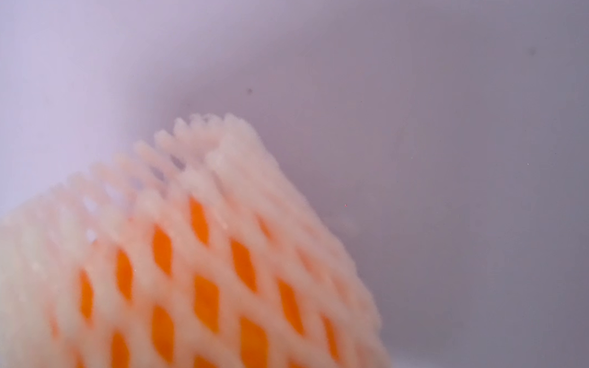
Let me know the depth of pixel (543,163).
A: 111 mm
B: 157 mm
-> A: 111 mm
checking depth order, pixel (126,101) or pixel (407,352) nearer the camera?
A: pixel (126,101)
B: pixel (407,352)
-> A: pixel (126,101)
What depth would a depth sensor at the camera report for pixel (410,194)?
A: 109 mm
B: 45 mm
C: 169 mm
D: 70 mm
-> A: 109 mm
What distance is pixel (269,56) from the camera at?
A: 23 mm
B: 11 mm
C: 98 mm
D: 48 mm
-> C: 98 mm
how far between pixel (543,209) and pixel (407,352)
A: 83 mm
B: 29 mm
C: 49 mm
-> C: 49 mm
What distance separates pixel (541,302) from the camera?
A: 180 mm
B: 280 mm
C: 116 mm
-> C: 116 mm
What distance is there between pixel (543,163) and pixel (541,302)?
A: 7 mm
B: 12 mm
C: 20 mm
D: 34 mm
-> D: 34 mm
Let me check the distance from pixel (269,56) to pixel (410,194).
A: 51 mm
B: 81 mm
C: 32 mm
-> A: 51 mm
